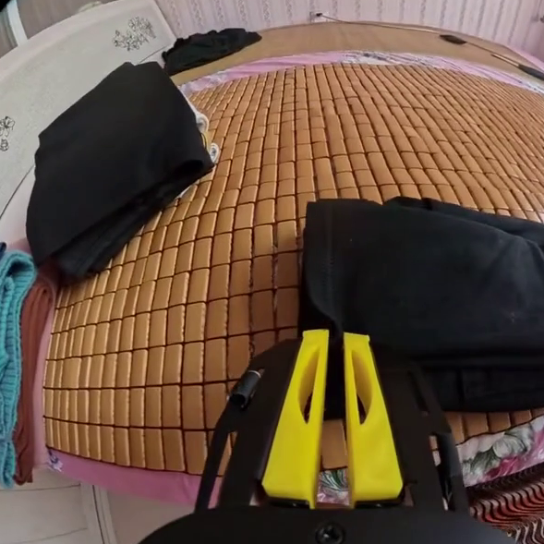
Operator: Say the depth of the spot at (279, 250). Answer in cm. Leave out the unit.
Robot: 28.9
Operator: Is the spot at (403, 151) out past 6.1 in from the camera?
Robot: yep
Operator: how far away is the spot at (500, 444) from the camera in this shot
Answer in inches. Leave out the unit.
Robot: 5.3
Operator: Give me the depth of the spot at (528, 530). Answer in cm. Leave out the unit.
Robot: 9.6
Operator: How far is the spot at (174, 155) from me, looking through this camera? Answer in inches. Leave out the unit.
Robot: 12.3
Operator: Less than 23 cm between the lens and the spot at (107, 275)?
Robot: nope
